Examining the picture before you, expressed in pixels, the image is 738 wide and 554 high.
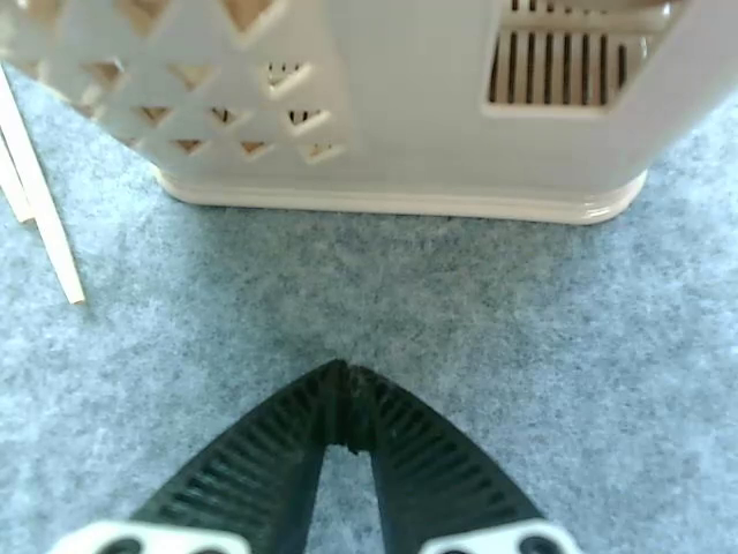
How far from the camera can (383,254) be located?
0.149 m

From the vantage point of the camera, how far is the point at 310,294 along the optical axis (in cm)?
14.8

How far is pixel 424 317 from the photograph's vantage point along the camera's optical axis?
144 mm

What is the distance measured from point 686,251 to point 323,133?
103 mm

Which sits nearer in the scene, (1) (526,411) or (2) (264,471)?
(2) (264,471)

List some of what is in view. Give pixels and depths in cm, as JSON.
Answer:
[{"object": "basket wall", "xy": [405, 128], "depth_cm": 10.4}]

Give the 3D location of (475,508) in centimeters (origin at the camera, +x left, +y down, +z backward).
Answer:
(-1.5, 3.7, -8.3)

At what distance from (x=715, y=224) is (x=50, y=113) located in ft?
0.666

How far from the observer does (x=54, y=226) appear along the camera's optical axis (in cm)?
15.9

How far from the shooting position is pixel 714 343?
0.447ft

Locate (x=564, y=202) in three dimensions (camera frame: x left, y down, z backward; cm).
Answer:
(-4.8, -2.0, -13.8)

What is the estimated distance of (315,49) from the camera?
8.1cm

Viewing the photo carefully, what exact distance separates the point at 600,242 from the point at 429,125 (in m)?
0.069

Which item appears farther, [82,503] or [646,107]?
[82,503]

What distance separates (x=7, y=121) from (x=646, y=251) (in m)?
0.199

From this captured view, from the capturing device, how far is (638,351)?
0.451 feet

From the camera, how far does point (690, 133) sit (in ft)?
0.483
